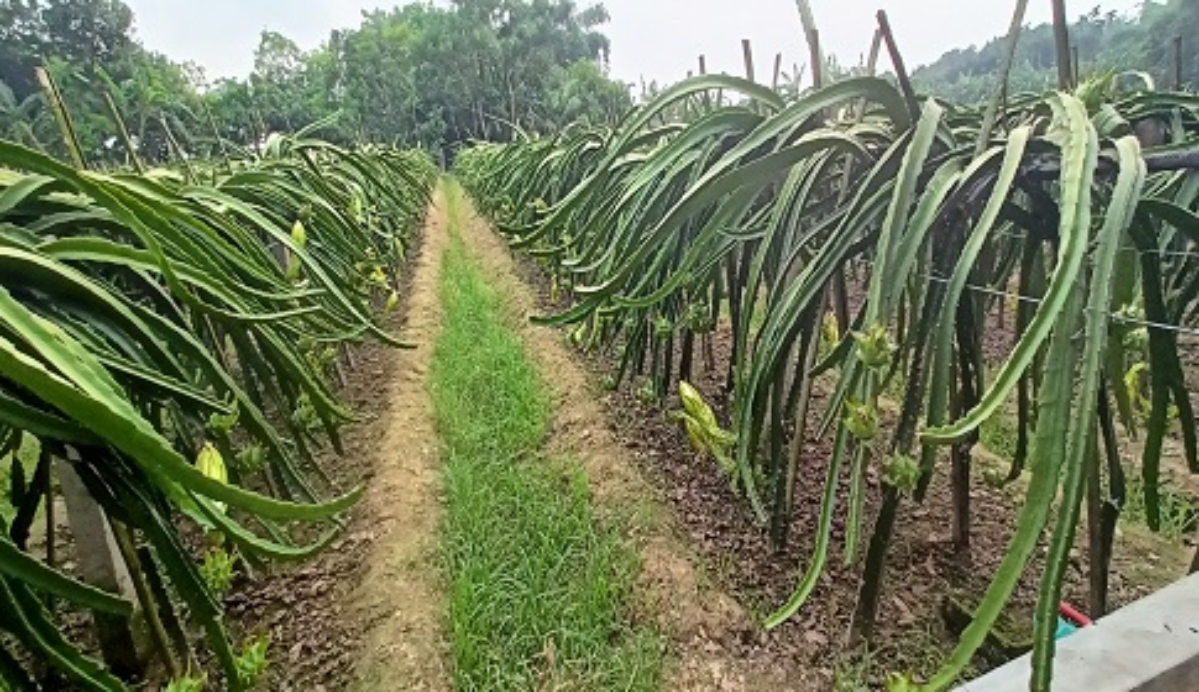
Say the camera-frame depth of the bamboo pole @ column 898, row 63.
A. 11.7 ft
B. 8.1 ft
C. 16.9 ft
A

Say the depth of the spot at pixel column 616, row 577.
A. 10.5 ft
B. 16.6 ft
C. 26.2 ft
B

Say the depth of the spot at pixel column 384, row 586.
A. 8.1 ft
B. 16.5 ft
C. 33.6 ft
B

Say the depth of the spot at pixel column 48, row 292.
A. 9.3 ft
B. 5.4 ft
A

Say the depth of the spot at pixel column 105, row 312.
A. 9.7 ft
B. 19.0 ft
A

